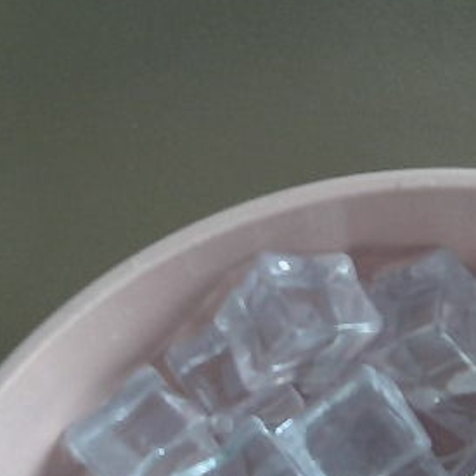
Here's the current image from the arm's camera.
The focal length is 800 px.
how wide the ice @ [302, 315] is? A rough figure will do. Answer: 3 centimeters.
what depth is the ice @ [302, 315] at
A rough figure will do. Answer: 16 centimeters.
